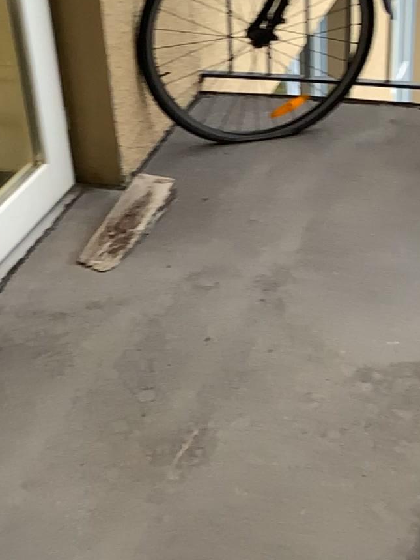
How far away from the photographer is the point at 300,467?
198 centimetres

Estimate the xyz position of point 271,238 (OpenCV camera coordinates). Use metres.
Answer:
(0.16, -0.11, 2.69)

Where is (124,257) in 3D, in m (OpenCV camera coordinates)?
(-0.22, -0.06, 2.65)

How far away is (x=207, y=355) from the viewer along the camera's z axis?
90.0 inches

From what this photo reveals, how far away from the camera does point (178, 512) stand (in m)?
1.90

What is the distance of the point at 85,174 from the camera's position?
2917 millimetres

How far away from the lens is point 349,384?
7.14ft

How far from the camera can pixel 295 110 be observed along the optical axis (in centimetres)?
324

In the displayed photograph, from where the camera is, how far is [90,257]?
2.65 m

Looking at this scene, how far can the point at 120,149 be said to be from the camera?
9.68 ft

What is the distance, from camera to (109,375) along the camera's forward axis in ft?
7.37
